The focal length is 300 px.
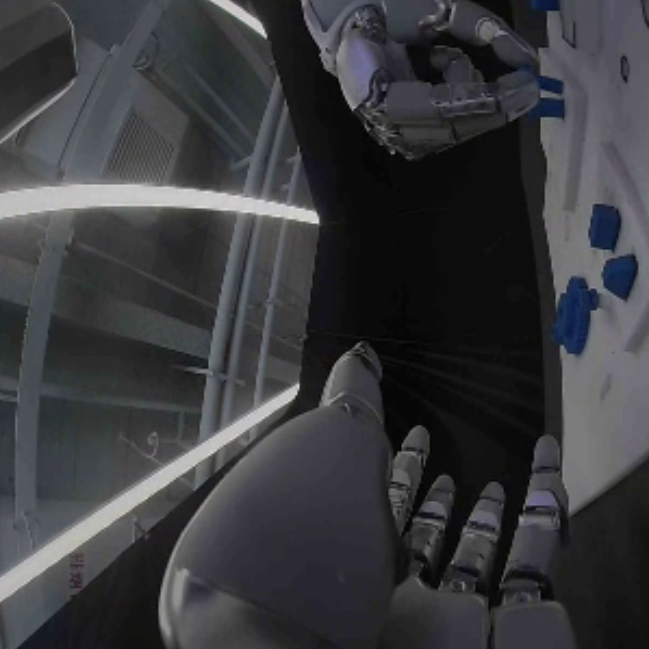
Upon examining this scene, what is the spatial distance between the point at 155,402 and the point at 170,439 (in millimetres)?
304

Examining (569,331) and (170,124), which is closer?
(569,331)

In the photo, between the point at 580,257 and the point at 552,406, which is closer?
the point at 580,257

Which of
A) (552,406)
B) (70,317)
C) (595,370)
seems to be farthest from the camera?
(70,317)

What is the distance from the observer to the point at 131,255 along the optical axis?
1914mm

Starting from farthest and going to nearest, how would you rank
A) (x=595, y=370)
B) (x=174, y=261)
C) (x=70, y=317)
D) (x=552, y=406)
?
1. (x=174, y=261)
2. (x=70, y=317)
3. (x=552, y=406)
4. (x=595, y=370)

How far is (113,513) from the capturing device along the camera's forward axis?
113.6 cm

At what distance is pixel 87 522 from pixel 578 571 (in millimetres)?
1694

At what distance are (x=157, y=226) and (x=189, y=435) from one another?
4.490ft

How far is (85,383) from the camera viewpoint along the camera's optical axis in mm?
1622

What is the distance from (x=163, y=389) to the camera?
2.053 m

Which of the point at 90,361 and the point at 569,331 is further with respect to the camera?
the point at 90,361

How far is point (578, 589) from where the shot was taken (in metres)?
0.115

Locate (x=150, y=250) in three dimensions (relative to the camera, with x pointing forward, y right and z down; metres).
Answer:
(2.031, -1.308, -0.489)

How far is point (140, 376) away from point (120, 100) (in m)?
1.787

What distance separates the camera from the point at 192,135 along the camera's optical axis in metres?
2.353

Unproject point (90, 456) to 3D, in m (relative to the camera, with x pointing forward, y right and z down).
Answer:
(1.691, -1.758, 0.704)

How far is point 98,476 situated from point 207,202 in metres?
1.773

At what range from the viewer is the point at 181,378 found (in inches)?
85.25

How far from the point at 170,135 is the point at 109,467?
7.231ft

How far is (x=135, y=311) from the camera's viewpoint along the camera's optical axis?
1.810 m

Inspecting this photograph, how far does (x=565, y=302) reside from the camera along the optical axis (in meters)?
0.198

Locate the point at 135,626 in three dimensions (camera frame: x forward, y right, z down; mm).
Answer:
(502, -509, 601)
